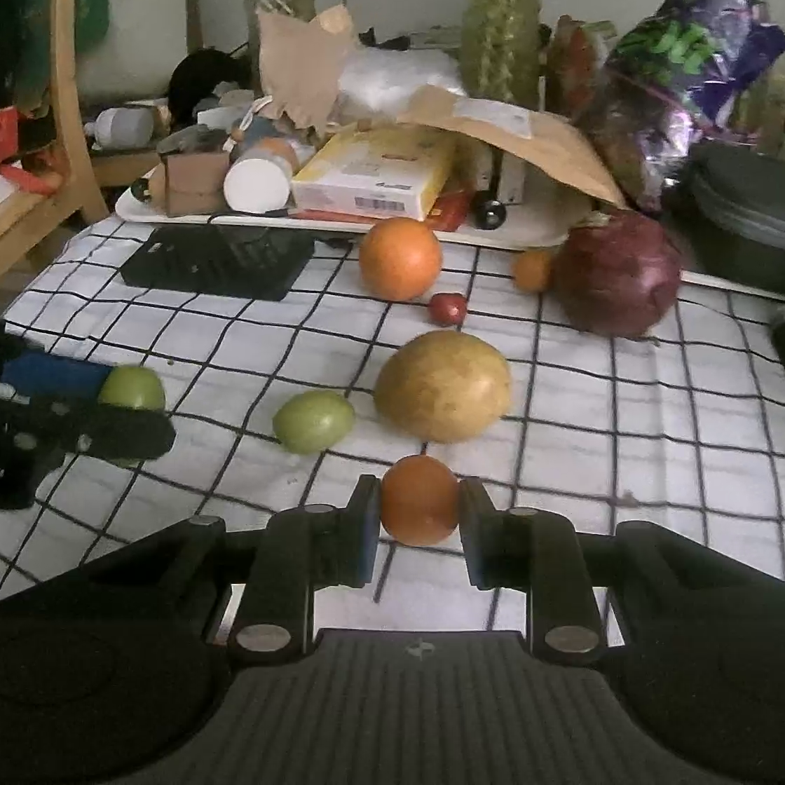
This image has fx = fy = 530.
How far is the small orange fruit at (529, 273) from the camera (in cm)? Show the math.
True span ≈ 3.0 cm
Edge pixels: (526, 293), (535, 248)
Span in the image = √((535 - 526)² + (293 - 248)²) = 46 px
Depth = focal length × true span / span in the image = 530 × 3.0 / 46 = 34.6 cm
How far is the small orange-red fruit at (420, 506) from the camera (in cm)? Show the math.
True span ≈ 2.6 cm
Edge pixels: (420, 453), (420, 546)
Span in the image = 546 - 453 = 93 px
Depth = focal length × true span / span in the image = 530 × 2.6 / 93 = 14.8 cm
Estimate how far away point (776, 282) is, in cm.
29.3
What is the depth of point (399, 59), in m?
0.463
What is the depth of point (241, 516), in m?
0.226
